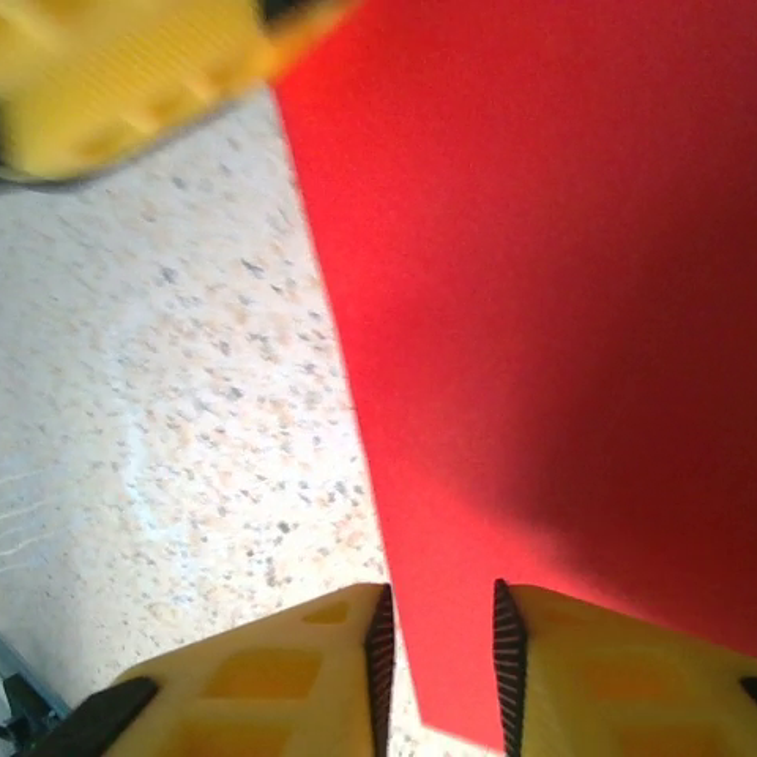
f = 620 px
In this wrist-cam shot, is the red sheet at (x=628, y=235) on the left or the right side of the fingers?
The answer is right.
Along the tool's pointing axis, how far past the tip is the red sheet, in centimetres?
Approximately 1.6 centimetres.
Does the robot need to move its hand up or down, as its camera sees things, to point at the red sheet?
Should be up.
